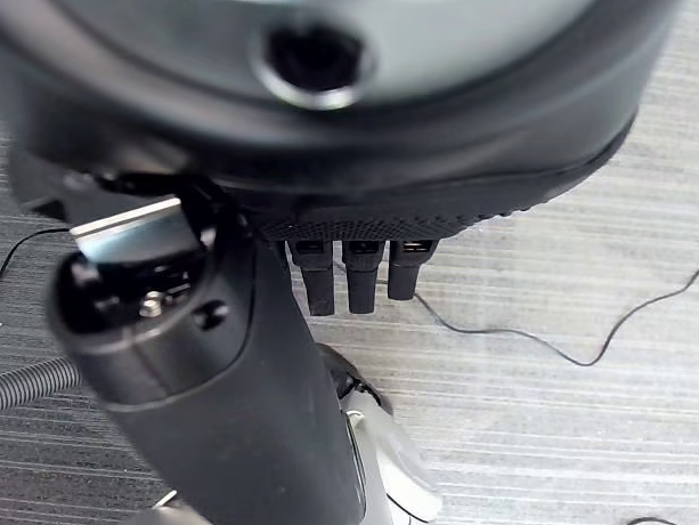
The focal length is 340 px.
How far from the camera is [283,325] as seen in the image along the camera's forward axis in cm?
6.6

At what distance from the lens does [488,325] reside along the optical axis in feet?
1.984

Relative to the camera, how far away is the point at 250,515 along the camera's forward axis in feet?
0.246

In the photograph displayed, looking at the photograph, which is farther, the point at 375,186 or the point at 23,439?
the point at 23,439

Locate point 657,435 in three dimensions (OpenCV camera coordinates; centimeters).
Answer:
(53.0, 29.8, 57.3)

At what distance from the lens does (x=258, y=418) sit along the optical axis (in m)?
0.063

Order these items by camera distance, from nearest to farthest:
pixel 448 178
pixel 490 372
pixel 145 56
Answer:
pixel 145 56 → pixel 448 178 → pixel 490 372

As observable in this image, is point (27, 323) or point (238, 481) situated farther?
point (27, 323)

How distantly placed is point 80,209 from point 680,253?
2.754 feet

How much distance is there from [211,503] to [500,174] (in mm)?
87

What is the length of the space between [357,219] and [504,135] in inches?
1.31

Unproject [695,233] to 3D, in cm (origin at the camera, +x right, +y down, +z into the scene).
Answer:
(62.2, -5.2, 60.8)

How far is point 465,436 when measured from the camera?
585 millimetres

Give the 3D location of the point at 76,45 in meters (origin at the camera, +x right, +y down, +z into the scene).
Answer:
(-0.032, -0.025, 0.041)

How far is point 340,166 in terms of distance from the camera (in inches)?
2.25

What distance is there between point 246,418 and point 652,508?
2.731ft

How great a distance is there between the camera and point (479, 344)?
60.2cm

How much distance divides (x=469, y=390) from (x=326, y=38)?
0.641m

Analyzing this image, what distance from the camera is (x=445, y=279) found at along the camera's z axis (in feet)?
2.024

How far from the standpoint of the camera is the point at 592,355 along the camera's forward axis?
0.592 metres

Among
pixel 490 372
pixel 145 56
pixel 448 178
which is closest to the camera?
pixel 145 56

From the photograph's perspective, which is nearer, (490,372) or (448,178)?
(448,178)

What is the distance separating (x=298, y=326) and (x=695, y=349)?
0.815 metres
